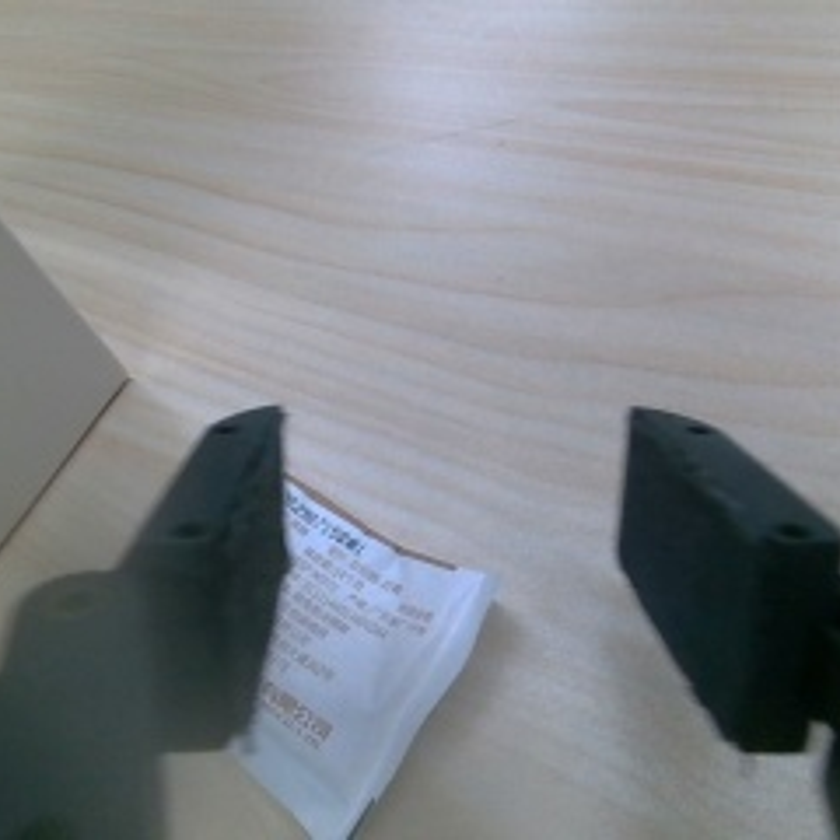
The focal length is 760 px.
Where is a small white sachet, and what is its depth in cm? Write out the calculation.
Position in the image: (365, 673)
Edges: (270, 786), (389, 544)
Size in the image = sqrt((389 - 270)^2 + (786 - 544)^2) = 270 px
Actual size: about 4.5 cm
Distance from the camera = focal length * actual size / size in the image = 760 * 4.5 / 270 = 12.7 cm
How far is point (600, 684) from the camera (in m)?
0.123
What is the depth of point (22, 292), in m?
0.155
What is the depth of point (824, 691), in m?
0.070
